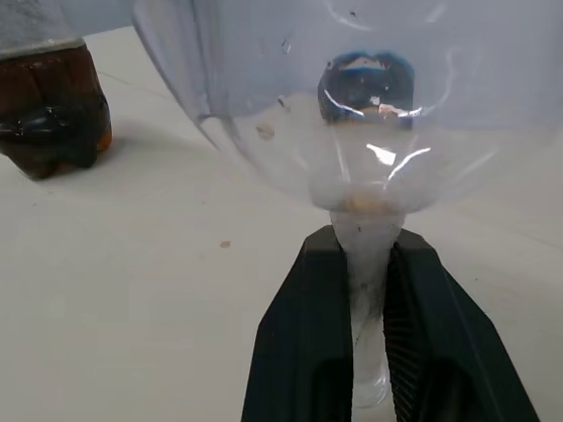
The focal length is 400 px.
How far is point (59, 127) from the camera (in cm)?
23.2
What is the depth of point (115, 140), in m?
0.281
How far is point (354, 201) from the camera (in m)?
0.064
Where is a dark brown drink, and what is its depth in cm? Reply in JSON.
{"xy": [54, 113], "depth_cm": 22.8}
